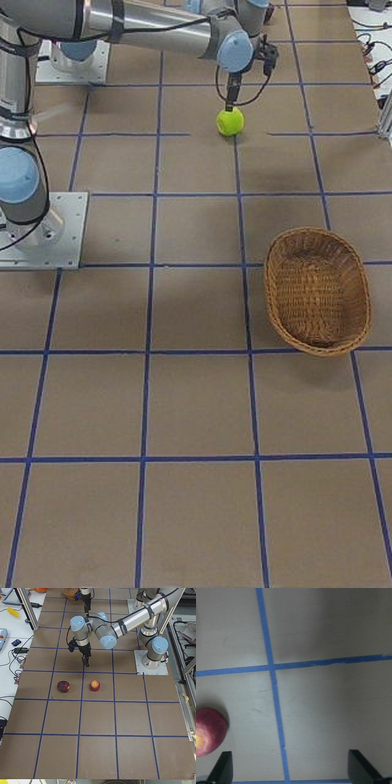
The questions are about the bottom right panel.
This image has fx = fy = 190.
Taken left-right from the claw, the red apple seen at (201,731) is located 12.7 centimeters left.
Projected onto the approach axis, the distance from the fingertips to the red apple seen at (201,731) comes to 13.1 centimeters.
